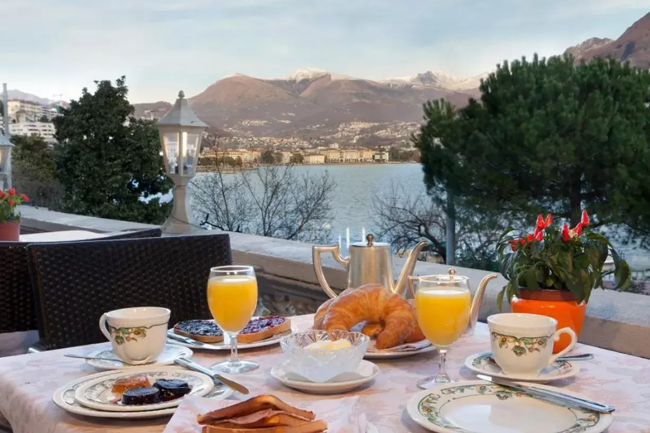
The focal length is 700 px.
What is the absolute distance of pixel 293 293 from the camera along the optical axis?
250cm

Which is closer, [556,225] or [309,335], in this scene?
[309,335]

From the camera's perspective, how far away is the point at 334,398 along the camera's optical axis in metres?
0.89

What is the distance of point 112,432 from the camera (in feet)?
2.55

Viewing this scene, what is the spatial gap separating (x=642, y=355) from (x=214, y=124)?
1518 cm

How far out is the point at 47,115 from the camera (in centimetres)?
1778

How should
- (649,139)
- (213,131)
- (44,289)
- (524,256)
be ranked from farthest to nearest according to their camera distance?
(213,131) → (649,139) → (44,289) → (524,256)

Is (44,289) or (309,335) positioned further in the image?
(44,289)

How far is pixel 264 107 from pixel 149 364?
16452 mm

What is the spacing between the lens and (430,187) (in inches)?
609

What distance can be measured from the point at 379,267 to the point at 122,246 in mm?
728

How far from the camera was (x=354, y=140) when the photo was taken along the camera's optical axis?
17097 mm

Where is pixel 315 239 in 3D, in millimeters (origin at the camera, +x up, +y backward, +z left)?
(-493, -14762, 206)

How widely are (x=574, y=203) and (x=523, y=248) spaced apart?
1362 cm

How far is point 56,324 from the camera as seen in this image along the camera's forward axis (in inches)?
62.2

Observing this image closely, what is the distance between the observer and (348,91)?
20196mm

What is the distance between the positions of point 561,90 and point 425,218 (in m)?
4.14

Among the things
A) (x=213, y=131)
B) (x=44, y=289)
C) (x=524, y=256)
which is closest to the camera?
(x=524, y=256)

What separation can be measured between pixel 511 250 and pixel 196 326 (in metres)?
0.58

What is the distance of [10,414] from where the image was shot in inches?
37.3

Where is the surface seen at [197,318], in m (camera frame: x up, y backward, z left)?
(-0.27, -1.82, 0.33)

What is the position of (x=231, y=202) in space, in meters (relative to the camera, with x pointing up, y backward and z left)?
(0.30, -14.73, 1.97)
